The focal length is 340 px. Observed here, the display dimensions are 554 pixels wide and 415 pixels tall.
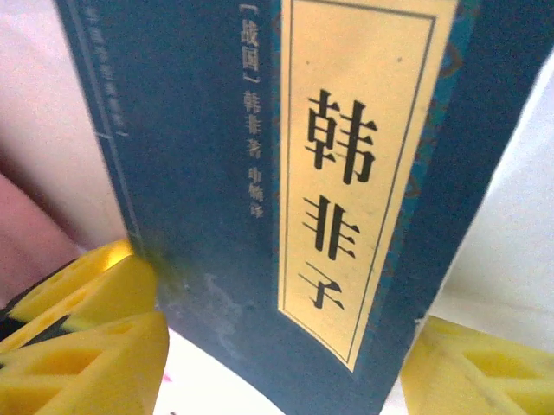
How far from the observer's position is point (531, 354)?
0.068 m

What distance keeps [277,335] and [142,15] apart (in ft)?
0.354

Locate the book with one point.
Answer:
(216, 173)

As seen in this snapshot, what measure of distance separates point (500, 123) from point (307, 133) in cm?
3.5

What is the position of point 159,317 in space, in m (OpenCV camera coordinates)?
(-0.030, 0.029, 0.089)

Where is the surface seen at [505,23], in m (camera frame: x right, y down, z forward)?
(0.032, -0.026, 0.048)

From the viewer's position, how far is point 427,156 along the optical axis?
0.202 feet

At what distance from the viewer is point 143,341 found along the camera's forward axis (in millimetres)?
79

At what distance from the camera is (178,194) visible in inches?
4.50

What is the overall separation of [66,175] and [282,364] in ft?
0.483

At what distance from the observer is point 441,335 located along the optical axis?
0.076m

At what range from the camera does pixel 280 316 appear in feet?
0.378

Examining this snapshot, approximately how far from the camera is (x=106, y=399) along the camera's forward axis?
0.208 ft

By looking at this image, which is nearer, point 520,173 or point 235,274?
point 520,173

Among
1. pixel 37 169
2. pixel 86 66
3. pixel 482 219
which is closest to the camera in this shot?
pixel 482 219

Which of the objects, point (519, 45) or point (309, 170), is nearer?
point (519, 45)

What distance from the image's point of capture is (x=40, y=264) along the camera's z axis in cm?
20.9

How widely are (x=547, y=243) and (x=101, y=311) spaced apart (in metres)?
0.134
